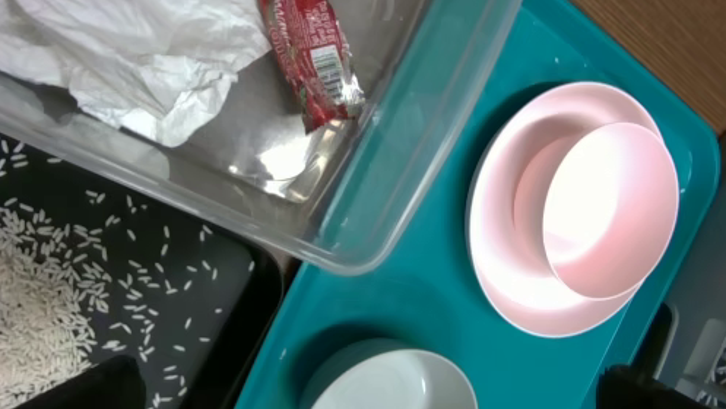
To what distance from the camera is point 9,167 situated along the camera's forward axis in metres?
0.235

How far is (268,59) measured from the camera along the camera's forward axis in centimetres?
26.7

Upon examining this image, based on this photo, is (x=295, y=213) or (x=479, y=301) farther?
(x=479, y=301)

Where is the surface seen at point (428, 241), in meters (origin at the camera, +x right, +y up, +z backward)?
(0.045, -0.026, -0.324)

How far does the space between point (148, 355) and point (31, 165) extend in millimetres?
118

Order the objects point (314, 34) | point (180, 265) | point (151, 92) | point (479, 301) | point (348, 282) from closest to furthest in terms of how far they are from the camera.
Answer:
point (151, 92), point (314, 34), point (180, 265), point (348, 282), point (479, 301)

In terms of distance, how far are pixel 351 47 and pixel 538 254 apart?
0.599 ft

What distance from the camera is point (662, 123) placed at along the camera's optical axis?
378 mm

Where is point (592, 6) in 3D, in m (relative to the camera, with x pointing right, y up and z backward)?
(0.167, 0.144, -0.342)

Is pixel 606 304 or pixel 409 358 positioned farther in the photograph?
pixel 606 304

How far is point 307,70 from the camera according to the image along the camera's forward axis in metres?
0.242

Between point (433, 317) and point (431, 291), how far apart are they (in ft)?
0.065

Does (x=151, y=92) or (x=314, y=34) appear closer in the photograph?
(x=151, y=92)

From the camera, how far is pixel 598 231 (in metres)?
0.367

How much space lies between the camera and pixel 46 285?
0.815ft

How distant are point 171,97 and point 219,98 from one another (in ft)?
0.090

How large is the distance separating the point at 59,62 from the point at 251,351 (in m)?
0.179

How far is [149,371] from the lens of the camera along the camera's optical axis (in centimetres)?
27.2

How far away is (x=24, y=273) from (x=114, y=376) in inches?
8.08

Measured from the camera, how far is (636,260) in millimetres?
351

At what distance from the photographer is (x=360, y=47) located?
0.916 ft

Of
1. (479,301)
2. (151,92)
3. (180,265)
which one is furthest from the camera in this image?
(479,301)

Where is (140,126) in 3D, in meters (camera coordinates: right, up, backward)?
(-0.106, 0.037, -0.228)
